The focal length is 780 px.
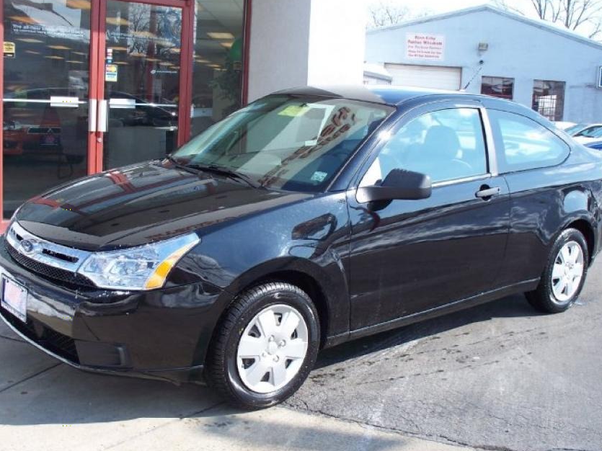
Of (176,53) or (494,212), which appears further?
(176,53)

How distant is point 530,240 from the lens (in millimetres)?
5433

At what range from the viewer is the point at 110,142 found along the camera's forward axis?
27.5ft

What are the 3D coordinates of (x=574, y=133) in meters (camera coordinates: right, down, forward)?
(8.51, -2.85, 24.51)

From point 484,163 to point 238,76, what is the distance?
512 cm

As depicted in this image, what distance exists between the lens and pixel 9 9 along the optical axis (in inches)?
300

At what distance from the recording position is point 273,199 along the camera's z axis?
4.18 meters

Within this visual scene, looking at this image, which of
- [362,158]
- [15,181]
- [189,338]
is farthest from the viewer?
[15,181]

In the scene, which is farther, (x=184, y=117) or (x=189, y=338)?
(x=184, y=117)

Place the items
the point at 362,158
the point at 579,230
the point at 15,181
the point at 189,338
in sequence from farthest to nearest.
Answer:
the point at 15,181 > the point at 579,230 > the point at 362,158 > the point at 189,338

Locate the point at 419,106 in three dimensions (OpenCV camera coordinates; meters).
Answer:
(0.74, -0.74, 4.90)

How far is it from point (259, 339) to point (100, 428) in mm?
889

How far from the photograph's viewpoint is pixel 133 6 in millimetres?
8401

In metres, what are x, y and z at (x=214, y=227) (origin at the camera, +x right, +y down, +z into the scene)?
(-0.43, 0.01, 3.85)

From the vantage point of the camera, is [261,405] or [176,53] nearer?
[261,405]

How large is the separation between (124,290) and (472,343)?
104 inches

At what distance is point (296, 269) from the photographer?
158 inches

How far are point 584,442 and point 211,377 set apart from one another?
1.88 metres

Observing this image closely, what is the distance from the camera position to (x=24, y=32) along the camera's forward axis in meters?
7.74

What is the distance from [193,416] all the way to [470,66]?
31364 millimetres

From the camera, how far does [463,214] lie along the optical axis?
4.89m

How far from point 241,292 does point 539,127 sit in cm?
302

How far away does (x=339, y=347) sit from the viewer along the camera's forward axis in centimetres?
511
